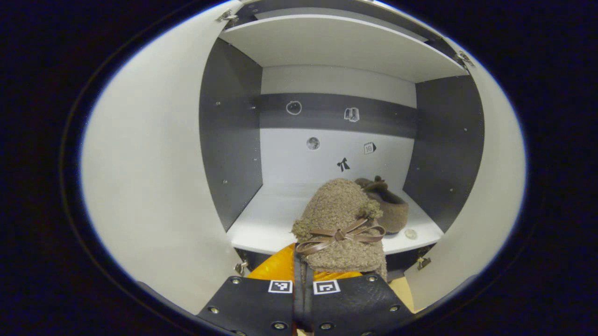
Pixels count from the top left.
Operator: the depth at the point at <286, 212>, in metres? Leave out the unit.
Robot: 0.318
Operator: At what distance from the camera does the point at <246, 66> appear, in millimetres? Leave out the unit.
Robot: 241
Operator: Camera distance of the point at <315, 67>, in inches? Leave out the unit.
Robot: 11.7
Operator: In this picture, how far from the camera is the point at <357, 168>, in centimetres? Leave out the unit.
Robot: 39.7
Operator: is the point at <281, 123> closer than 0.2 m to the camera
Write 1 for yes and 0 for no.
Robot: 0
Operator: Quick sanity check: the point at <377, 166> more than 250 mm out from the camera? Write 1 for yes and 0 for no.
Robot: 1
